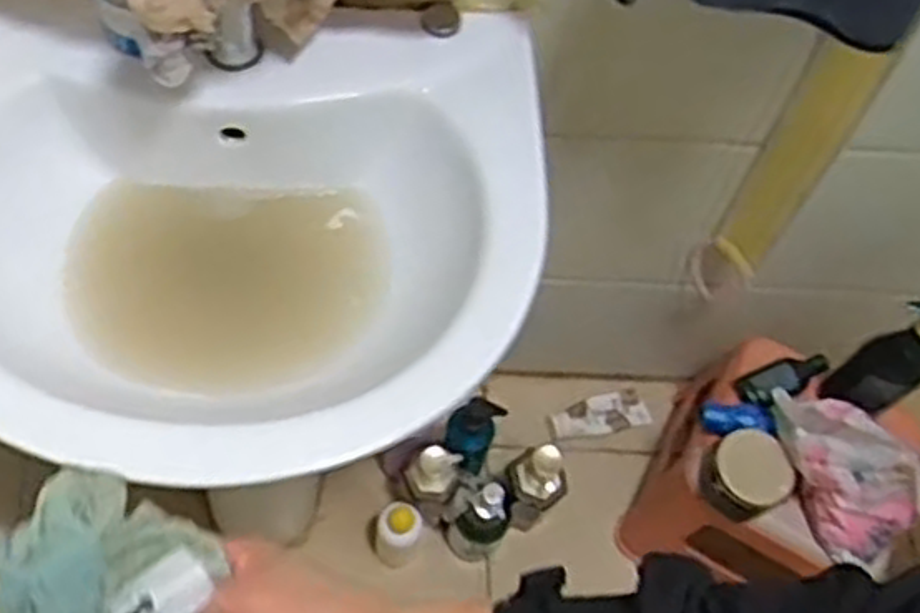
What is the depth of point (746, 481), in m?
1.171
